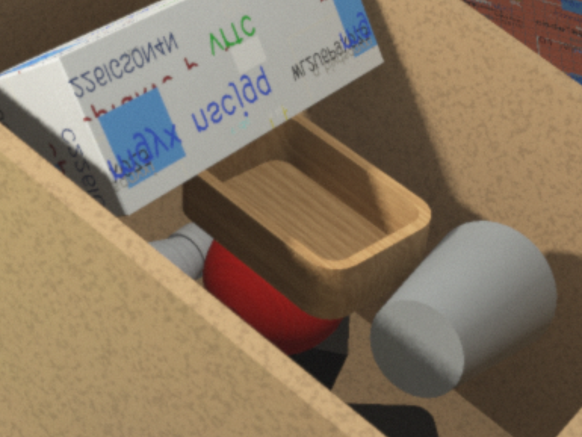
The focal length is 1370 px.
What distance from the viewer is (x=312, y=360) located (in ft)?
2.481

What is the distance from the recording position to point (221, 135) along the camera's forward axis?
2.021 ft

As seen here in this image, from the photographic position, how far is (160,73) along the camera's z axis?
23.42 inches

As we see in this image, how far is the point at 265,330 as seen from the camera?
0.697m

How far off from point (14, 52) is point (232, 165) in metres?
0.137

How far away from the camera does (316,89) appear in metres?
0.666

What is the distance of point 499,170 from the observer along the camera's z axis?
2.321 feet

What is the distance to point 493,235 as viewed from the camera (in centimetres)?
65.6

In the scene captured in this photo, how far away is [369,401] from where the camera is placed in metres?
0.779

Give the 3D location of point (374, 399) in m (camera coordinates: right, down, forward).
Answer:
(0.048, 0.104, 0.780)

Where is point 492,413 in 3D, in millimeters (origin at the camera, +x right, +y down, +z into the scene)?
(118, 114, 791)
